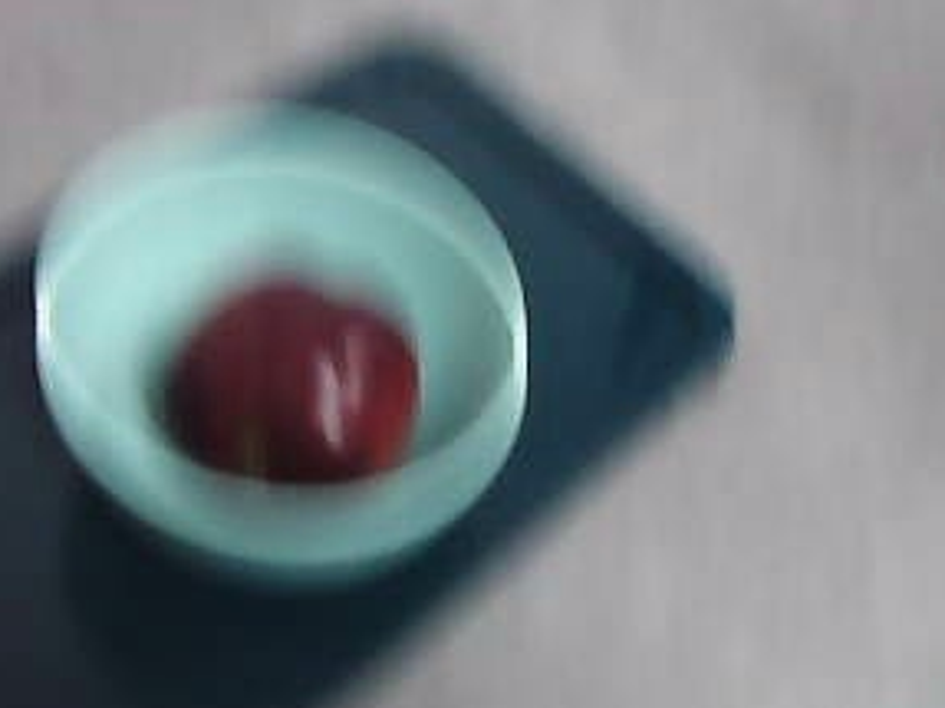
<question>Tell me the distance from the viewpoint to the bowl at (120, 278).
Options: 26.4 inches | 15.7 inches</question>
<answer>15.7 inches</answer>
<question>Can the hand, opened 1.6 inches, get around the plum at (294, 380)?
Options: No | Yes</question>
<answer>No</answer>
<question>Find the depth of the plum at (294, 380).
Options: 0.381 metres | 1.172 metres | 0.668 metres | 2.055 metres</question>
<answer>0.381 metres</answer>
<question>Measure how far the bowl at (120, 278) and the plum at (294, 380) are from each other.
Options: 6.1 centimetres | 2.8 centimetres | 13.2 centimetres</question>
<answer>6.1 centimetres</answer>
